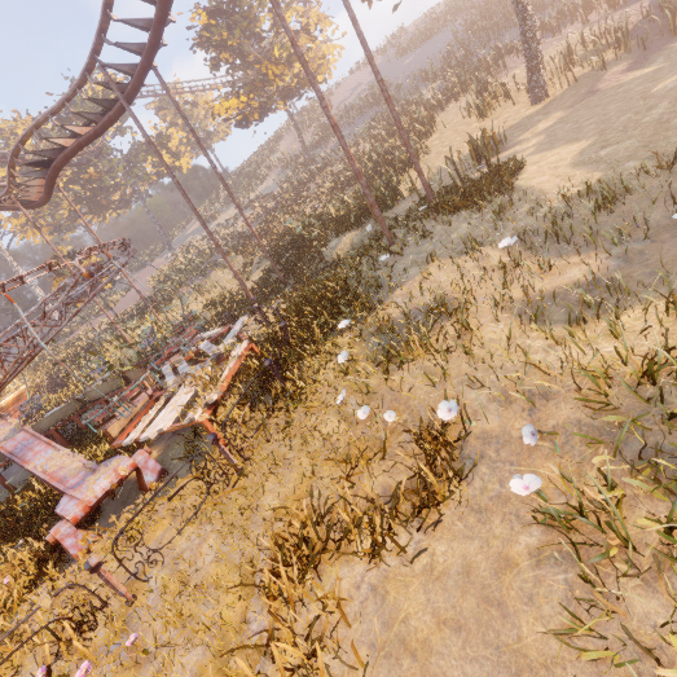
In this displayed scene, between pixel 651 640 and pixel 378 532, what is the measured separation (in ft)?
6.83

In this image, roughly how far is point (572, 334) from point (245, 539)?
4.39 m

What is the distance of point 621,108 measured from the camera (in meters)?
11.3

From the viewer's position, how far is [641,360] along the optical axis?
147 inches

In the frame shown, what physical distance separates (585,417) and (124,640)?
5170 mm

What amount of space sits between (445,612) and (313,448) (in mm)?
3038

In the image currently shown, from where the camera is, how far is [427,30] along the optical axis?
51386 mm

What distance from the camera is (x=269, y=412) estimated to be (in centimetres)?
755

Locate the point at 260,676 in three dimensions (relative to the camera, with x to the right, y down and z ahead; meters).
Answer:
(-0.63, 2.74, 3.35)

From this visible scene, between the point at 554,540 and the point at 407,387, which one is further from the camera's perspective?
the point at 407,387

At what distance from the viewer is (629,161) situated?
7911 mm

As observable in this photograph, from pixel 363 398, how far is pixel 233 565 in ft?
8.84

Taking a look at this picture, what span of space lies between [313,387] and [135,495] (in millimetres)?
3769

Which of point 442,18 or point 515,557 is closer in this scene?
point 515,557

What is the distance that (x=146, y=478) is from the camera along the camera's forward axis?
729cm

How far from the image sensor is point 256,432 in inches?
284

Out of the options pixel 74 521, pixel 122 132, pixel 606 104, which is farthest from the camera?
pixel 122 132

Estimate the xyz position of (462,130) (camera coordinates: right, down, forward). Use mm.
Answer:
(6597, -11035, 21936)

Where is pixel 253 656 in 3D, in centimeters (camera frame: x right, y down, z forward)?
(-73, 273, 355)

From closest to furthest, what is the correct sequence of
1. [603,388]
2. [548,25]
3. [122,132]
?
1. [603,388]
2. [548,25]
3. [122,132]

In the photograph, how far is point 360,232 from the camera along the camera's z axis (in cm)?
1586

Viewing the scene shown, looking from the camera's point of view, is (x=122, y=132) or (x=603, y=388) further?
(x=122, y=132)

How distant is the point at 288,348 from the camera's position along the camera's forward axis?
877 cm
